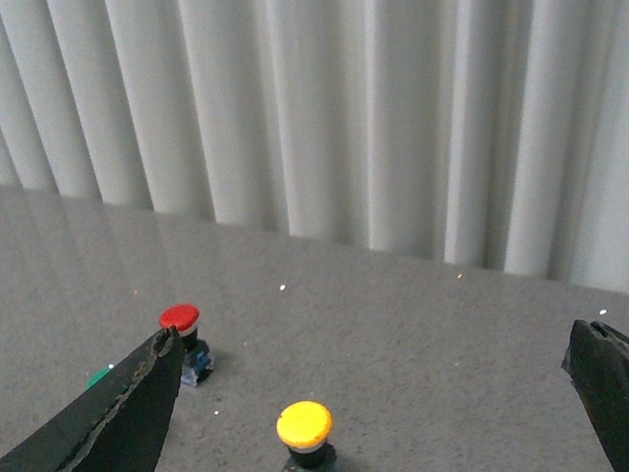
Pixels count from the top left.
tcp to the yellow button at pixel 303,424 along the approach axis, how far
I need it in inches. Leave out the unit.
Answer: 5.5
The yellow button at pixel 303,424 - up or down from the gripper's centerline in the wrist image?
Answer: down
How far does the hand have to reach forward to get level with the red-capped button at pixel 181,316? I need it in inches. Leave out the unit.
Answer: 11.0
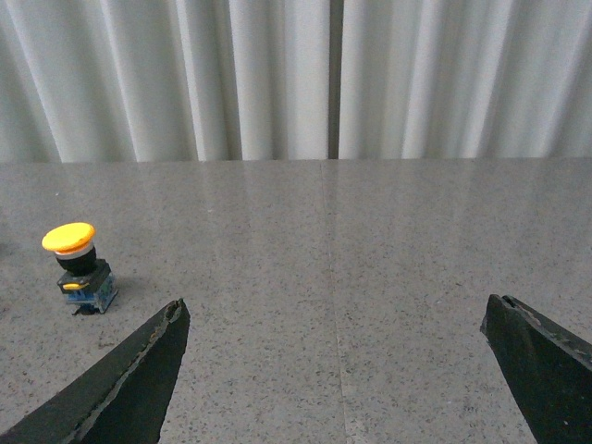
tcp to the small yellow button at pixel 67,286 along the approach axis, how far
I need it in inches. Leave out the unit.
Answer: 6.2
